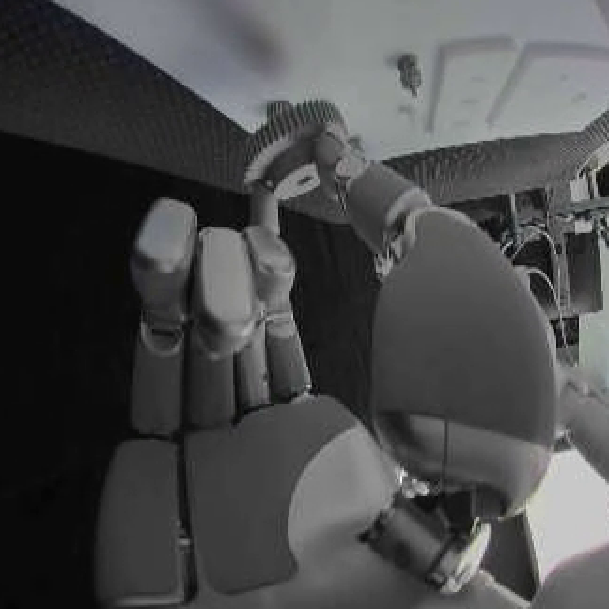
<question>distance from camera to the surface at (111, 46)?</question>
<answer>0.09 m</answer>
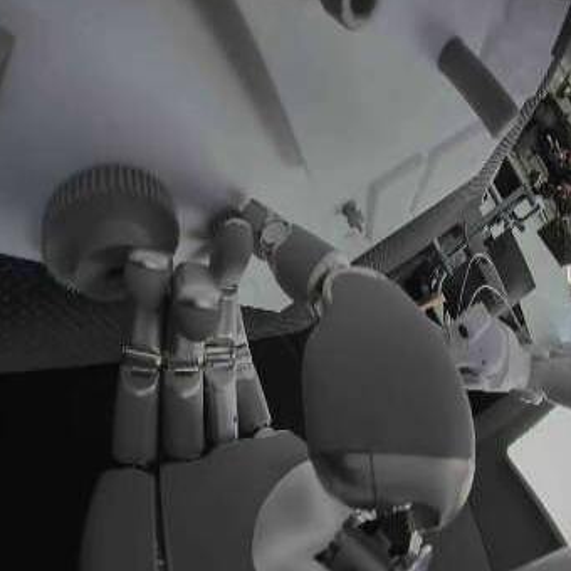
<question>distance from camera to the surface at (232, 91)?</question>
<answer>0.07 m</answer>
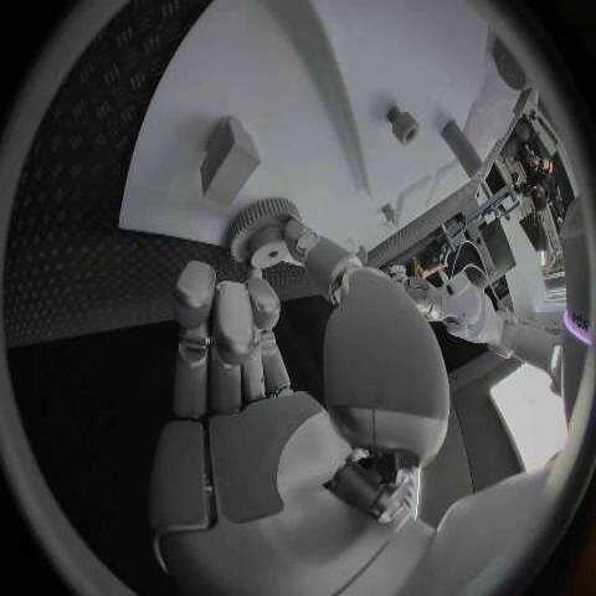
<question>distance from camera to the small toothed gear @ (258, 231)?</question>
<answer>0.11 m</answer>
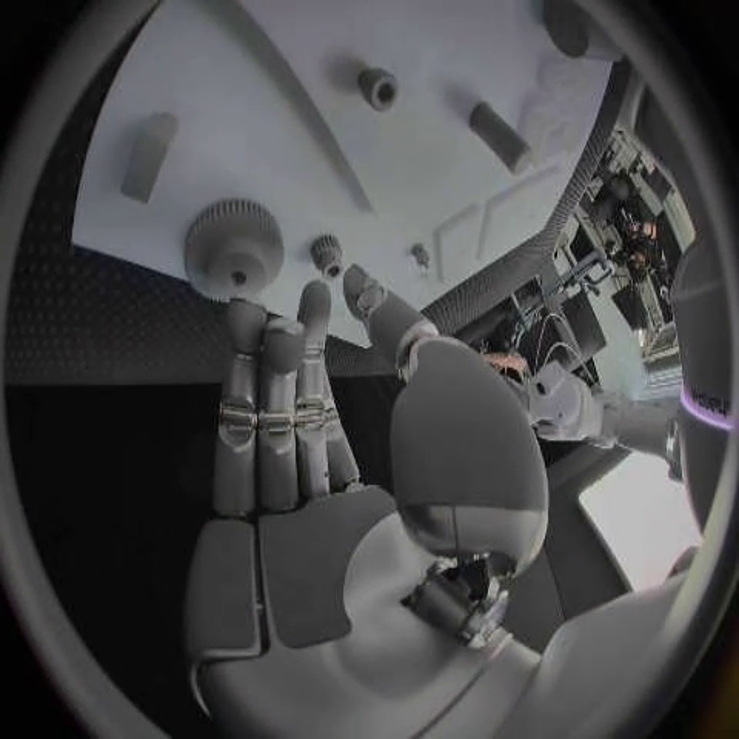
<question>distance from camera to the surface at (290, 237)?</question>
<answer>0.12 m</answer>
